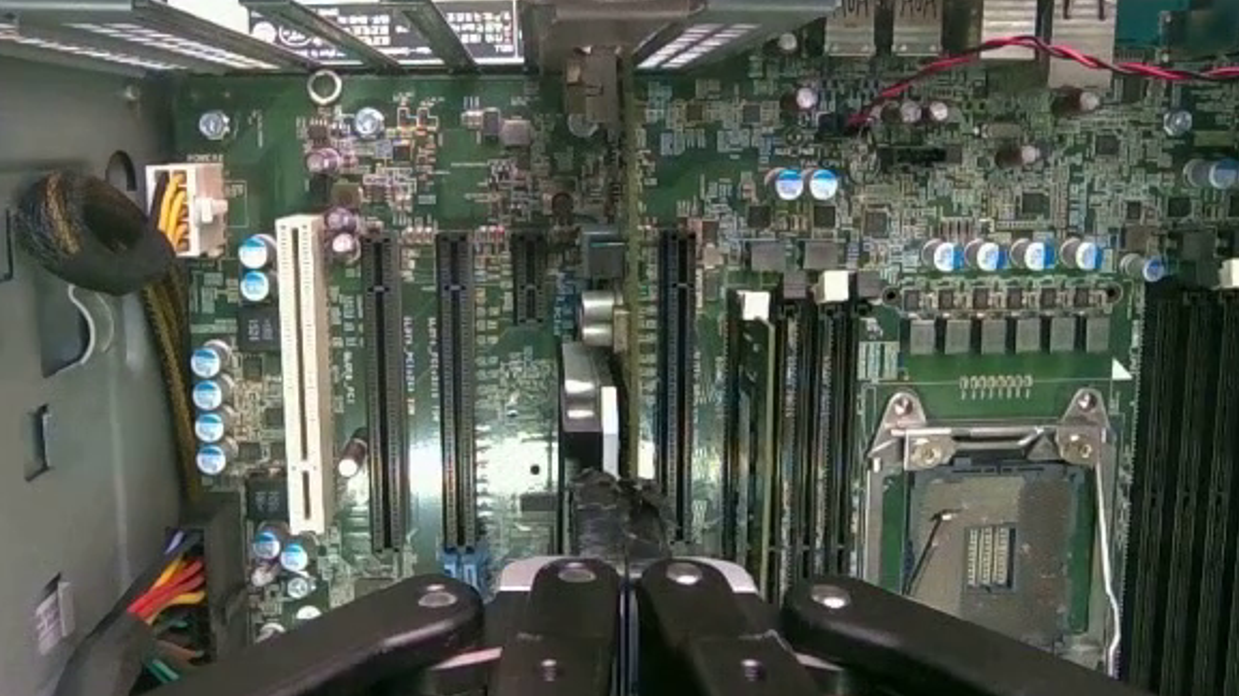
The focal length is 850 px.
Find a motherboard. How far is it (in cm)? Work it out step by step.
Pixel: (814, 303)
Edge pixels: (191, 318), (1231, 365)
Span in the image = √((1231 - 191)² + (365 - 318)²) = 1041 px
True span ≈ 30.0 cm
Distance = focal length × true span / span in the image = 850 × 30.0 / 1041 = 24.5 cm
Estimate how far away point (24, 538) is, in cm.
17.2
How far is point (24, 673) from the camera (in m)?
0.171
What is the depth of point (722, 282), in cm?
23.8
